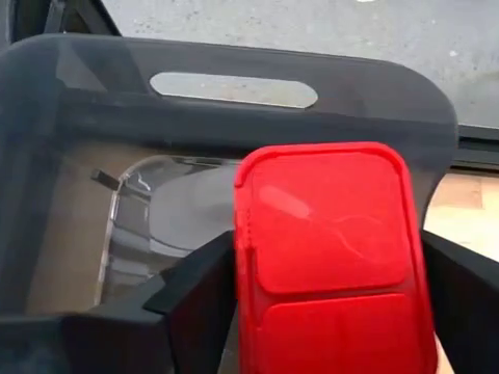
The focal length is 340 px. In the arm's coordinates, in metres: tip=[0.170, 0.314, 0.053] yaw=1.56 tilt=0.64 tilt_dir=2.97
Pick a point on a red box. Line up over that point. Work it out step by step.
Red box: pixel (326, 249)
Going straight down, the gripper lands at: (321, 249)
Offset right in the picture ≈ -0.005 m
Offset up in the picture ≈ -0.003 m
Picture right, in the arm's axes = (cos(yaw), sin(yaw)) = (cos(1.56), sin(1.56)) = (0.011, 1.000)
Picture up, in the arm's axes = (-sin(yaw), cos(yaw)) = (-1.000, 0.011)
Move = offset right × picture right + offset up × picture up = -0.005 × (0.011, 1.000) + (-0.003) × (-1.000, 0.011) = (0.003, -0.005) m
New position = tip + move = (0.170, 0.314) + (0.003, -0.005) = (0.173, 0.309) m
Distance to move = √(0.003² + (-0.005)²) = 0.006 m
Already lined up (within 0.02 m)? 0.006 < 0.02, so yes
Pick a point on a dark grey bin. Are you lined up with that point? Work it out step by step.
Dark grey bin: pixel (59, 135)
Going straight down, the gripper lands at: (321, 249)
Offset right in the picture ≈ -0.113 m
Offset up in the picture ≈ 0.055 m
Picture right, in the arm's axes = (cos(yaw), sin(yaw)) = (cos(1.56), sin(1.56)) = (0.011, 1.000)
Picture up, in the arm's axes = (-sin(yaw), cos(yaw)) = (-1.000, 0.011)
Move = offset right × picture right + offset up × picture up = -0.113 × (0.011, 1.000) + 0.055 × (-1.000, 0.011) = (-0.056, -0.112) m
New position = tip + move = (0.170, 0.314) + (-0.056, -0.112) = (0.114, 0.202) m
Distance to move = √((-0.056)² + (-0.112)²) = 0.125 m
Lined up (within 0.02 m)? 0.125 ≥ 0.02, so no
